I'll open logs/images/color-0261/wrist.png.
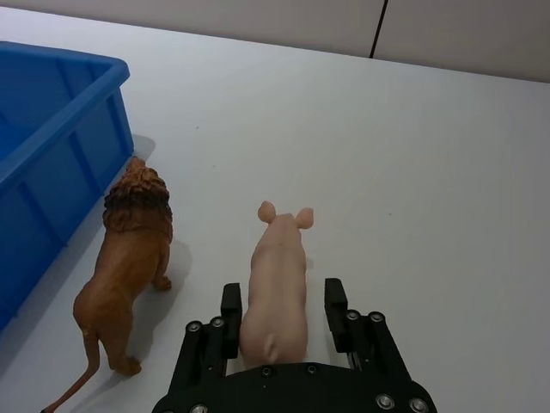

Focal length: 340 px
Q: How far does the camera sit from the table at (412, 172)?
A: about 29.3 centimetres
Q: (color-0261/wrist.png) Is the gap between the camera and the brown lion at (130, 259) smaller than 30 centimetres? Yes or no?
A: yes
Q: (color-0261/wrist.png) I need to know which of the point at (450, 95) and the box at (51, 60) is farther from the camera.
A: the point at (450, 95)
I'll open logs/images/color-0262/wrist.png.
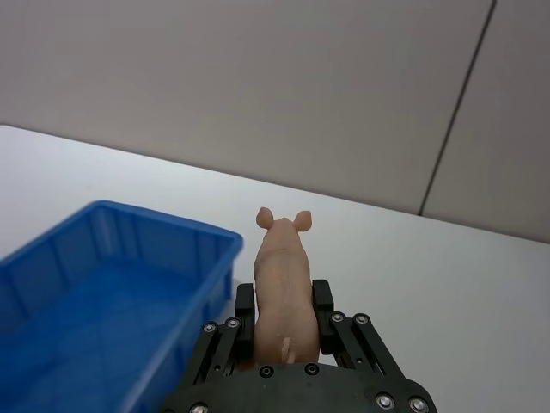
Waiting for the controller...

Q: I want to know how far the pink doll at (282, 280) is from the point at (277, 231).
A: about 3.1 centimetres
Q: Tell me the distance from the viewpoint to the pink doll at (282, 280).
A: about 15.2 centimetres
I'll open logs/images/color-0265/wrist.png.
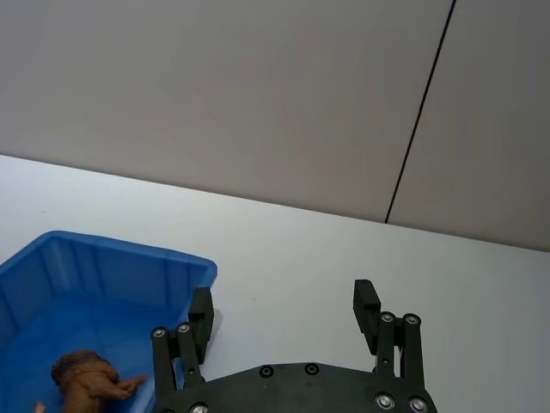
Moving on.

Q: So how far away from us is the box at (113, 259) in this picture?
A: about 33.0 centimetres
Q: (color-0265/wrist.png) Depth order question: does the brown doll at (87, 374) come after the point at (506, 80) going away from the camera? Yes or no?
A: no
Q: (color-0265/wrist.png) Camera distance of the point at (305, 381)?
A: about 10.3 centimetres
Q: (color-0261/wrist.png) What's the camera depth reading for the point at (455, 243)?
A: about 24.1 centimetres
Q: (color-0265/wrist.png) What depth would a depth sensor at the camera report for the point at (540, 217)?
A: about 49.8 centimetres
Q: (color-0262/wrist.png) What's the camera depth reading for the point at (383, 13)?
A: about 42.7 centimetres
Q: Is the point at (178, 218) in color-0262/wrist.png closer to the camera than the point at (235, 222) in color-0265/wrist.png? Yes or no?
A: yes
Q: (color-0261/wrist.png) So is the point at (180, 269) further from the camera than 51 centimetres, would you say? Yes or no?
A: no
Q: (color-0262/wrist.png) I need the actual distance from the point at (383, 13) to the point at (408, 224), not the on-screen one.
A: about 29.1 centimetres
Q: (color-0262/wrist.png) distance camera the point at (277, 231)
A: about 17.5 centimetres
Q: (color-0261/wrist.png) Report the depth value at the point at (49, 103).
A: about 26.7 centimetres
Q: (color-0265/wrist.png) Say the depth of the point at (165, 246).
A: about 44.6 centimetres
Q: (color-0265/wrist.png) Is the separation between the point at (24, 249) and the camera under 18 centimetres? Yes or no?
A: no
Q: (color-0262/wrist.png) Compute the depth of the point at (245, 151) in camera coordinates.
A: about 58.1 centimetres
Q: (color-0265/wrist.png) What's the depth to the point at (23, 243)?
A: about 42.3 centimetres
